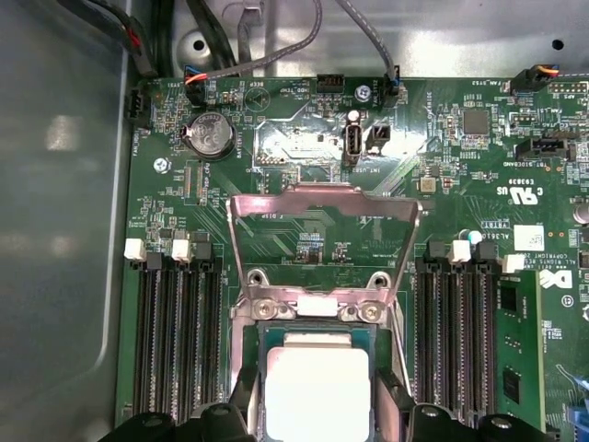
Is the width of the round coin battery above 3.8 centimetres? (yes/no)
No.
Based on this photo, what's the distance between the green motherboard at (442, 203) and the round coin battery at (207, 137)? A rough figure will do. Write numbers in words.
Eleven centimetres.
Give me the depth of the round coin battery. A rough figure will do. Write numbers in words.
Seventeen centimetres.
